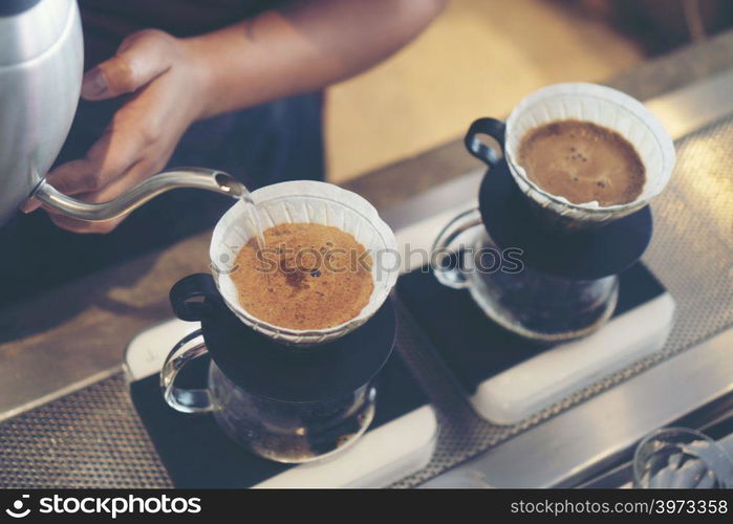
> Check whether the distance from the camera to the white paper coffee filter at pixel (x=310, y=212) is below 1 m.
yep
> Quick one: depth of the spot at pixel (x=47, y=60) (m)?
0.639 m
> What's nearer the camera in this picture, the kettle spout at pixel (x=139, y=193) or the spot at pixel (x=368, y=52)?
the kettle spout at pixel (x=139, y=193)
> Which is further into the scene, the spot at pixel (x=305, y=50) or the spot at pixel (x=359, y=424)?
the spot at pixel (x=305, y=50)
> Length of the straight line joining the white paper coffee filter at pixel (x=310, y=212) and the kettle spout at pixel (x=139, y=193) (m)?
0.107 m
